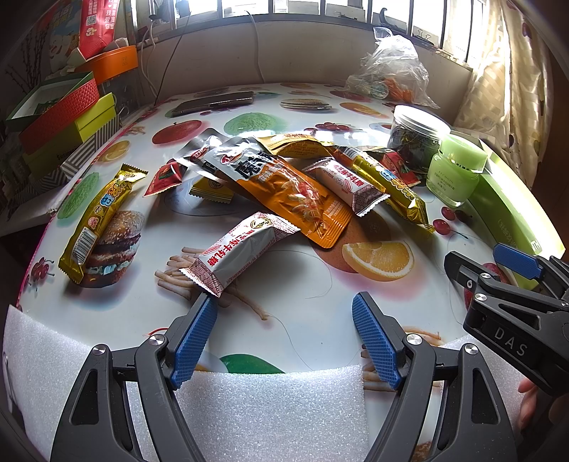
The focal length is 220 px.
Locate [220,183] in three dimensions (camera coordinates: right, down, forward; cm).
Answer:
(-4.8, -4.3, 16.1)

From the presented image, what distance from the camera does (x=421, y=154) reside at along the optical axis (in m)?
0.19

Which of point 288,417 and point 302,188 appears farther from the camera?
point 302,188

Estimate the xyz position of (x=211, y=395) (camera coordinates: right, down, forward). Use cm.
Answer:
(-3.6, 7.8, 8.4)

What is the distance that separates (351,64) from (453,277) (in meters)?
0.63

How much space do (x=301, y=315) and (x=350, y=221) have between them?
81 mm

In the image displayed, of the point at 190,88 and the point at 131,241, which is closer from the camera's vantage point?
the point at 131,241

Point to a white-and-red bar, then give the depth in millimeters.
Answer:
(242,258), 125 millimeters

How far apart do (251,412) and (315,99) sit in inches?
18.38

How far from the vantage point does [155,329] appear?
10.8 cm

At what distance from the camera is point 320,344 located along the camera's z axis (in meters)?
0.11

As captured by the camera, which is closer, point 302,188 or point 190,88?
point 302,188

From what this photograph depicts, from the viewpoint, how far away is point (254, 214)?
14.9 cm

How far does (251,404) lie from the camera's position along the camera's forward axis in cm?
8.2

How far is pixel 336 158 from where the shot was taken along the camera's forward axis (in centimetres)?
19.6

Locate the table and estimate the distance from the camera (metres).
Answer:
[306,284], 0.129 metres

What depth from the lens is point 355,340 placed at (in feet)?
0.35

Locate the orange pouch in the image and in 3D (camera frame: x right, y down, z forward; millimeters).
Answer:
[295, 199], at (9, -28, 156)

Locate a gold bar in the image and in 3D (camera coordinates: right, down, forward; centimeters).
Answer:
(389, 188), at (8.4, -3.9, 15.4)

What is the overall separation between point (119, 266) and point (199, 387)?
0.368 ft

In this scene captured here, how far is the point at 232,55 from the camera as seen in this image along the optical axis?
428 millimetres
